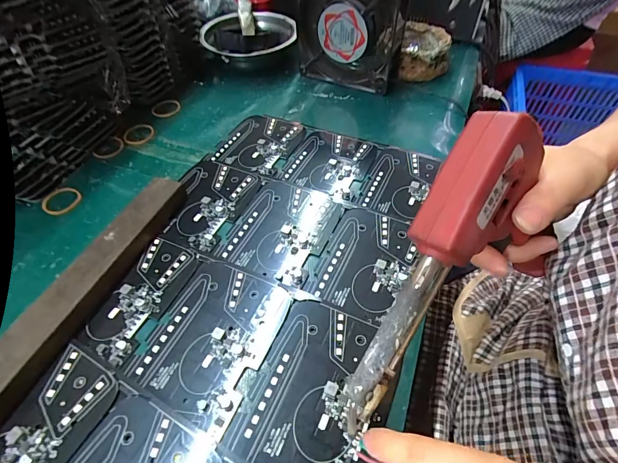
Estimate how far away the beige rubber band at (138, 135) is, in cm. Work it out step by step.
Edge pixels: (124, 142), (153, 127)
Real size ≈ 3.5 cm
Size in pixels = √((153 - 124)² + (142 - 127)²) = 33 px
Focal length ≈ 340 px
Depth = focal length · real size / size in pixels = 340 · 3.5 / 33 = 36.1 cm
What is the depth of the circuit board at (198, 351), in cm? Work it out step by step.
Edge pixels: (245, 271), (169, 407)
Real size ≈ 10.3 cm
Size in pixels = √((245 - 169)² + (407 - 271)²) = 156 px
Depth = focal length · real size / size in pixels = 340 · 10.3 / 156 = 22.4 cm
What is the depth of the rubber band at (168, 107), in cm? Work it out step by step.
Edge pixels: (151, 113), (180, 104)
Real size ≈ 3.5 cm
Size in pixels = √((180 - 151)² + (113 - 104)²) = 30 px
Depth = focal length · real size / size in pixels = 340 · 3.5 / 30 = 39.7 cm
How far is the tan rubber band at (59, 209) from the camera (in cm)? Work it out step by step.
Edge pixels: (44, 212), (78, 190)
Real size ≈ 3.6 cm
Size in pixels = √((78 - 44)² + (212 - 190)²) = 40 px
Depth = focal length · real size / size in pixels = 340 · 3.6 / 40 = 30.6 cm
